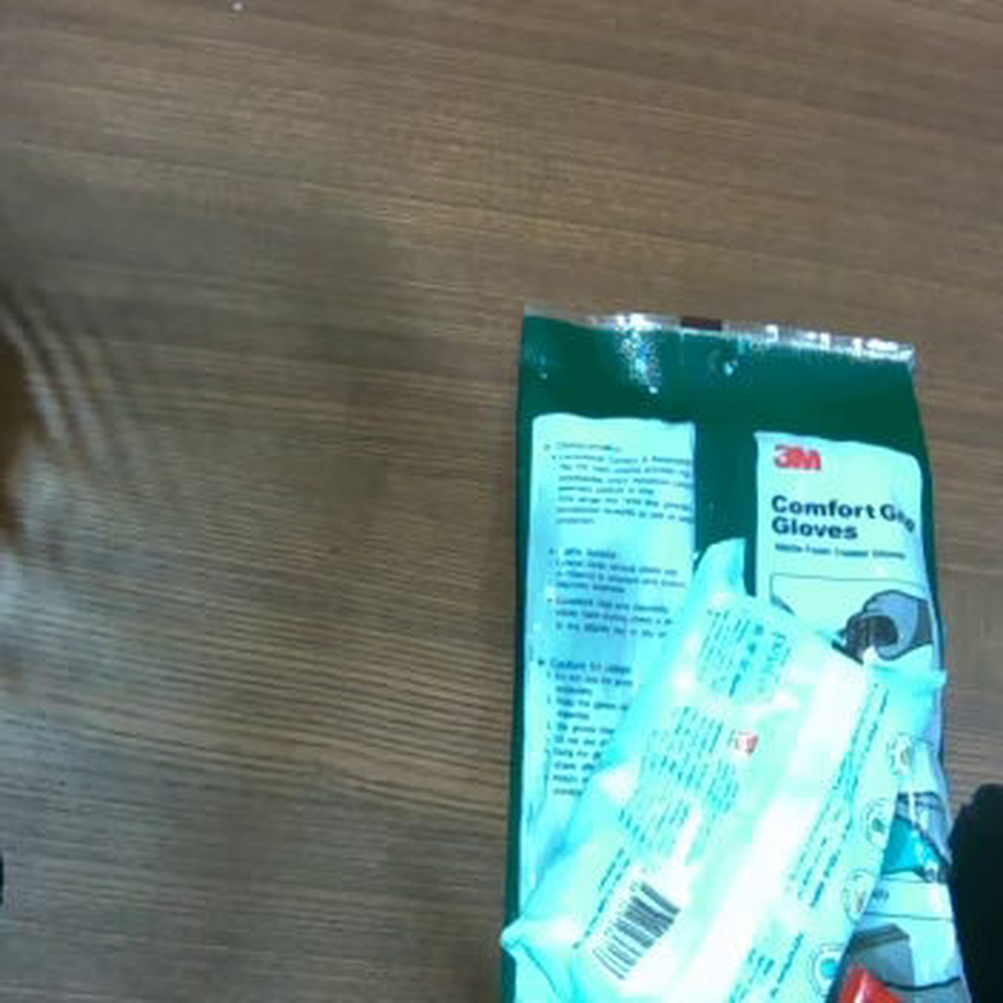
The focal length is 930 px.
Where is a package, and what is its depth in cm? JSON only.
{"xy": [702, 887], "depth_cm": 22.4}
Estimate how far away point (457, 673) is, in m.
0.27
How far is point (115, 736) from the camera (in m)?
0.26
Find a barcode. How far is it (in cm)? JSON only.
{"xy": [645, 916], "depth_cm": 22.4}
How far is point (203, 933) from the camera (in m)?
0.24
